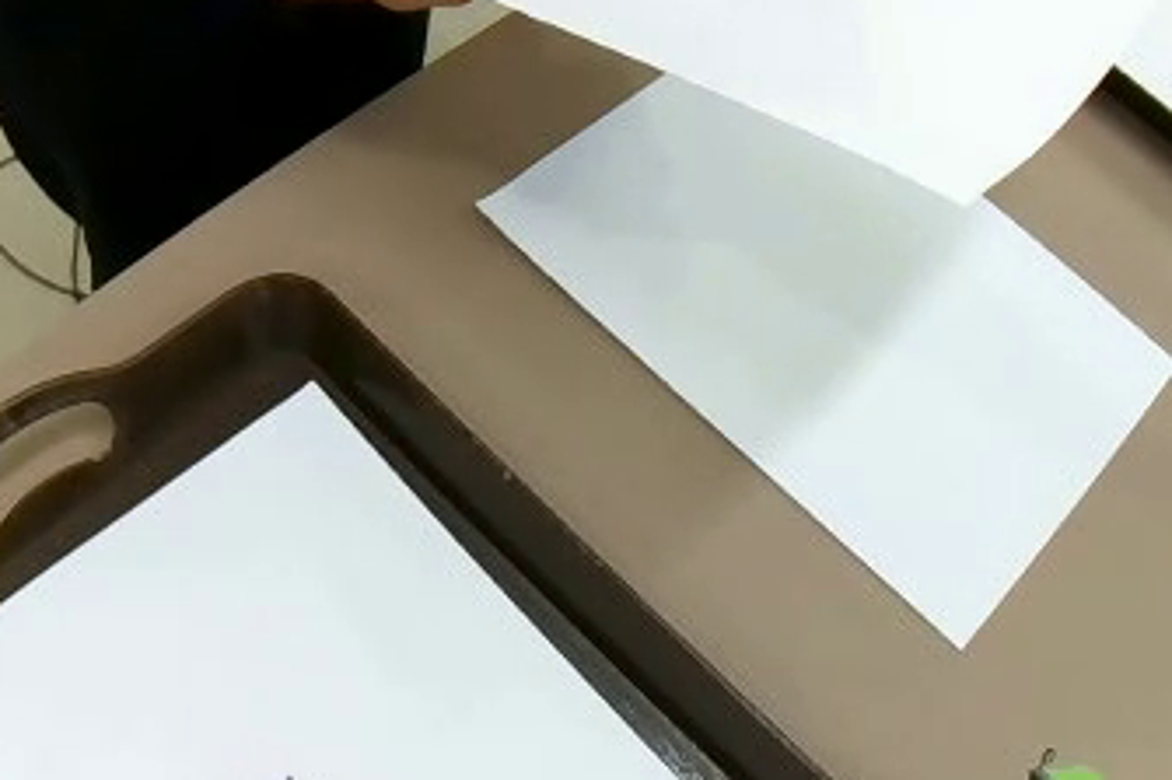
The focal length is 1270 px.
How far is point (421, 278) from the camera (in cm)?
55.7
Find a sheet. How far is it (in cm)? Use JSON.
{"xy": [925, 376], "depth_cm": 57.9}
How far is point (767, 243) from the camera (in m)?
0.597
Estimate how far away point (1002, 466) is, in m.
0.566
